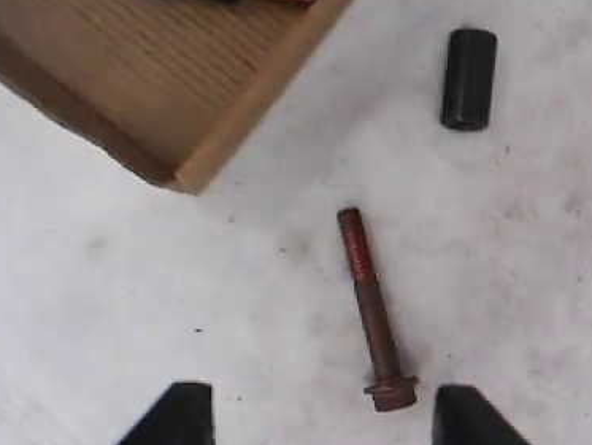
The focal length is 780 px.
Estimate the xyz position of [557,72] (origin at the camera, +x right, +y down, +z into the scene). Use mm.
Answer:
(99, -57, 294)

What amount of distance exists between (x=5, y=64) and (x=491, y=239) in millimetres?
186

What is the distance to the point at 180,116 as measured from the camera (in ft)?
0.979

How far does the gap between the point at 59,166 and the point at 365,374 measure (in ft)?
0.461

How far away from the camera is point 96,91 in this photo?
30.1 centimetres

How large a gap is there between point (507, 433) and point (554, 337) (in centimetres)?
20.4

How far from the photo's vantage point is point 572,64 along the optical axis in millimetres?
294

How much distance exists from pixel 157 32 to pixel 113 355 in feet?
0.405

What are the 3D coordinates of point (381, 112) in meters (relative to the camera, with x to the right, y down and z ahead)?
(0.033, -0.042, 0.297)

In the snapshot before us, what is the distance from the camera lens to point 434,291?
0.961 ft

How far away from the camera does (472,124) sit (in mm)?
285

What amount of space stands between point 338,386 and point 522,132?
0.118 m

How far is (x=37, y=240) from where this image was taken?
0.301m

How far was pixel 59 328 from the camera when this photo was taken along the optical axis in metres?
0.299

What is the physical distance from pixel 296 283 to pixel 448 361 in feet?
0.209

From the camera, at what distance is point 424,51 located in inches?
11.70

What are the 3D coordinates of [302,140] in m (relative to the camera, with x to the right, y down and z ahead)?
(0.002, -0.031, 0.298)

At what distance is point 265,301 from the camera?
29.6cm
